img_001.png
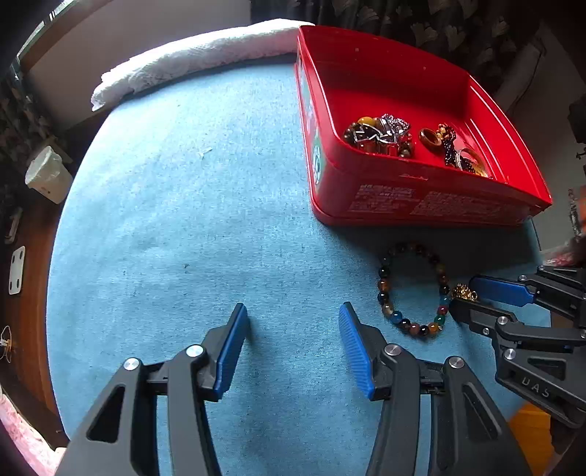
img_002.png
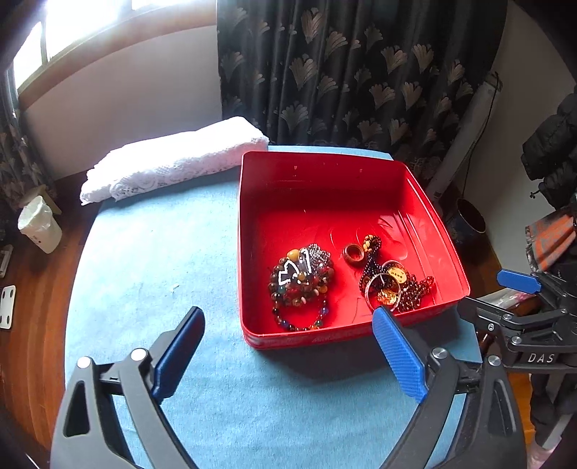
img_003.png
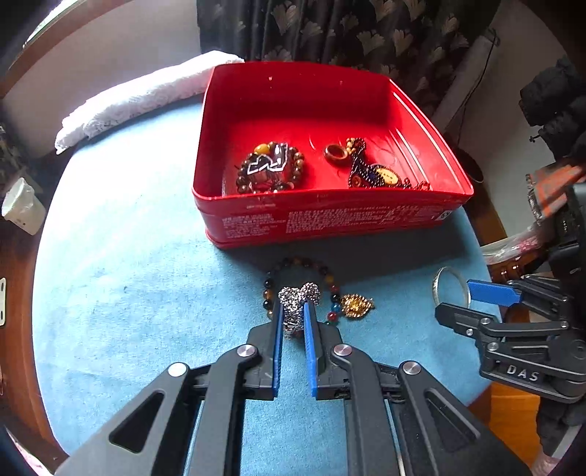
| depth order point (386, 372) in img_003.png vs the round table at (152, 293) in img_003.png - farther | the round table at (152, 293) in img_003.png |
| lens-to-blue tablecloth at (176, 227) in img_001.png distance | 5.5 inches |
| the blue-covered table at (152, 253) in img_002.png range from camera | 9.7 inches |
